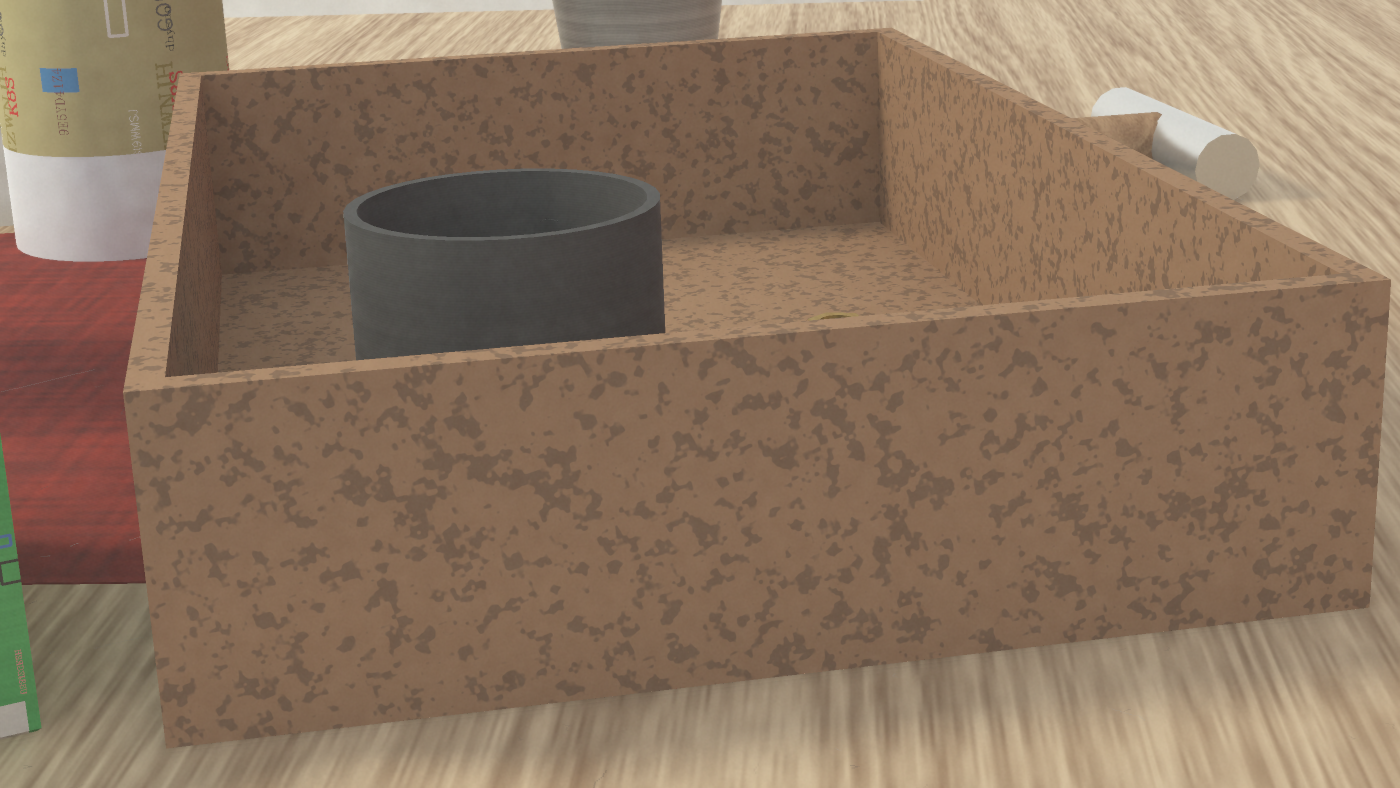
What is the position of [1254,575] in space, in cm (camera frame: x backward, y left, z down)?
(-47.4, -12.0, 3.9)

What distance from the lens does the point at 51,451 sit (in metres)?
0.614

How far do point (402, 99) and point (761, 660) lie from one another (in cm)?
38.0

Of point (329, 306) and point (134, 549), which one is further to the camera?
point (329, 306)

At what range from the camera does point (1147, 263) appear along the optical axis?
0.571 meters

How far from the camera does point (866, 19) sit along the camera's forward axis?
1.347 m

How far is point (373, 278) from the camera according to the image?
486mm

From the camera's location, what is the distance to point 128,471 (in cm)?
59.6

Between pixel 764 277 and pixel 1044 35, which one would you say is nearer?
pixel 764 277

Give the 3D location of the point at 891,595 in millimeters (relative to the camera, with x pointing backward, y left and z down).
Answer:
(-459, -40, 42)

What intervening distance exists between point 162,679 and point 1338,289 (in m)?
0.254

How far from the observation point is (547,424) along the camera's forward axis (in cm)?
43.2

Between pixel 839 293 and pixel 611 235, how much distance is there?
10.26 inches

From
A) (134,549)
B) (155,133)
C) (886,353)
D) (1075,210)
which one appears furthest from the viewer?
(155,133)

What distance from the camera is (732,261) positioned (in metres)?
0.779

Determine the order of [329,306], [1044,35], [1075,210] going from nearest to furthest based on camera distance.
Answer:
[1075,210] < [329,306] < [1044,35]

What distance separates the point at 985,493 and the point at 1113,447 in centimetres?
2.9

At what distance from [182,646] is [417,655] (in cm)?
4.6

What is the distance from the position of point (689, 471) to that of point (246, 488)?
0.288 feet

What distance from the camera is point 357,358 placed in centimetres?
50.5

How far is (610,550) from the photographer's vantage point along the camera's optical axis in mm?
443

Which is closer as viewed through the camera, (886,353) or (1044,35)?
(886,353)

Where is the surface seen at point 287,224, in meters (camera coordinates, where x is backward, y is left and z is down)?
(-0.785, 0.148, -0.061)
